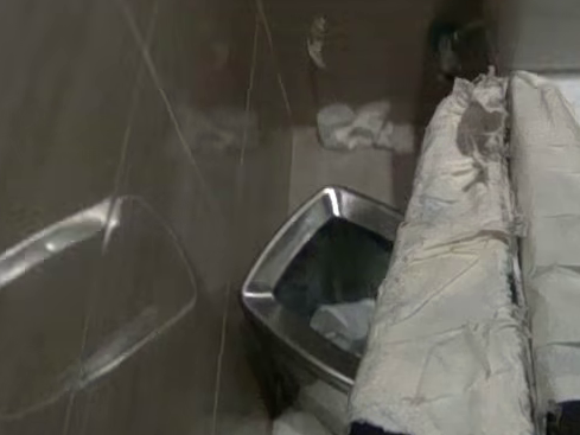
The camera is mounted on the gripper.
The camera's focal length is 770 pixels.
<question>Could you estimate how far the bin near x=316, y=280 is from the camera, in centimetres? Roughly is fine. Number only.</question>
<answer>87</answer>
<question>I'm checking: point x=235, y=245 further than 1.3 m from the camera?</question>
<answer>no</answer>
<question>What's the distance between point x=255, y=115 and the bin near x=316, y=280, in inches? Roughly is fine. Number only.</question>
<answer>10</answer>
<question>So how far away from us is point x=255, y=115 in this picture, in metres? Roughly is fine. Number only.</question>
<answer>0.99</answer>
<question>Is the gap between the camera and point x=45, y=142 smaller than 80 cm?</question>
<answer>yes</answer>
